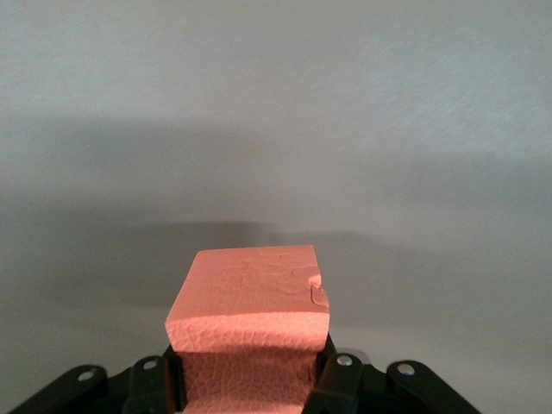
Which one's nearer, the surface at (346, 299) or the orange block? Not visible? Then just say 'null'.
The orange block.
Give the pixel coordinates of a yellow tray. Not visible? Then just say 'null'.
null
Length of the straight line joining the surface at (455, 103) and the surface at (376, 107), in centimeters?
5.0 centimeters.
